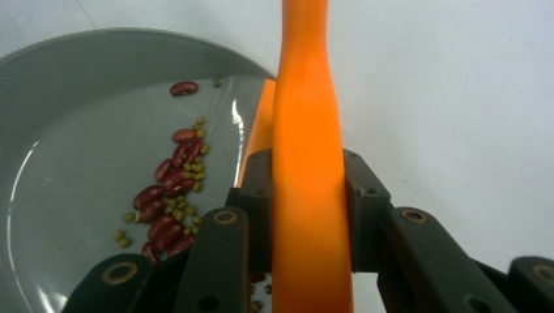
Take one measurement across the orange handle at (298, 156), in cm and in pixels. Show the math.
Real size ≈ 2.1 cm
Edge pixels: (274, 157), (341, 155)
Size in the image = √((341 - 274)² + (157 - 155)²) = 67 px
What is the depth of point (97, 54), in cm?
14.8
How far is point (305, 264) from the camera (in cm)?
7.6
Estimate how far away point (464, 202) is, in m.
0.151
